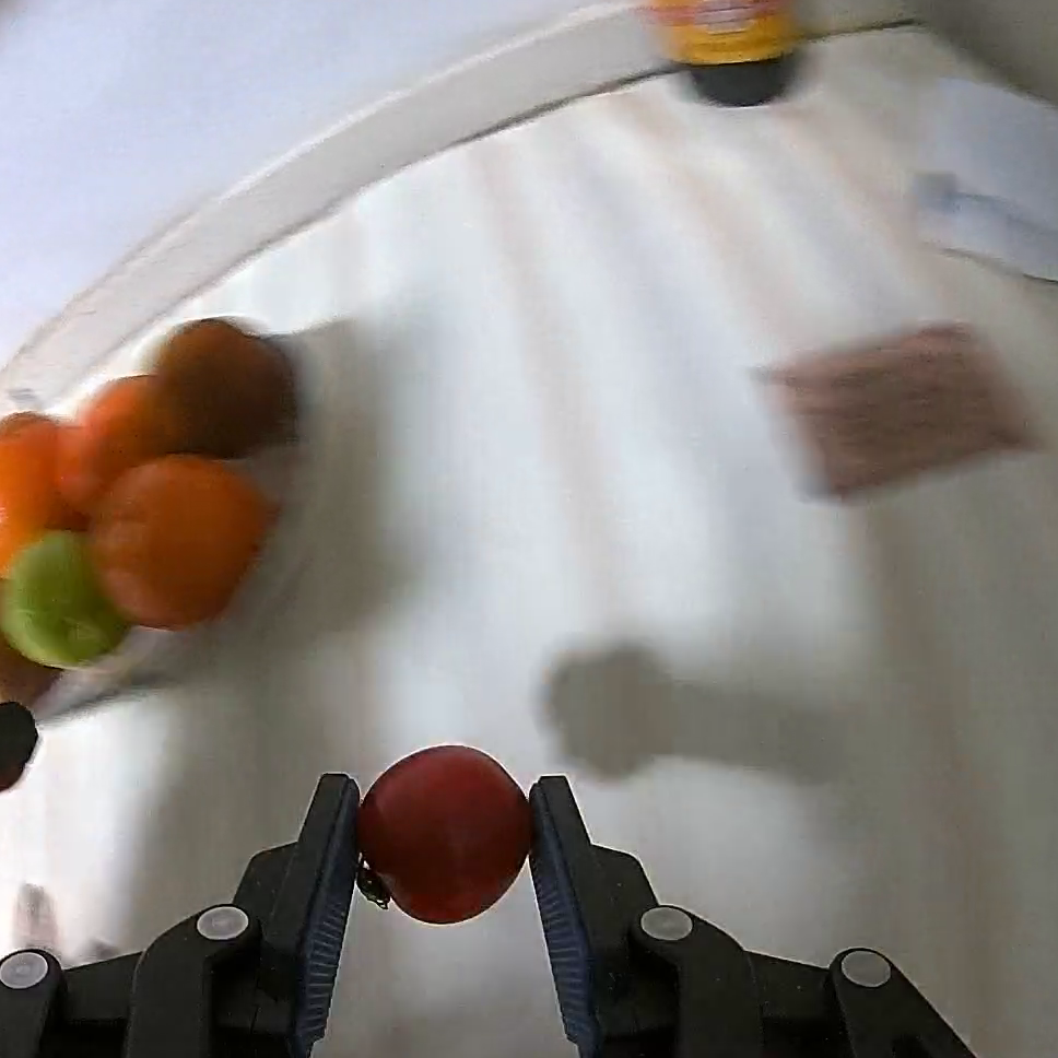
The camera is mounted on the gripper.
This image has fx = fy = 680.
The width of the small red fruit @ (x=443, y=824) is 1.1 inches.
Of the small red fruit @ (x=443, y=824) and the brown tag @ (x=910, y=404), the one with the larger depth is the brown tag.
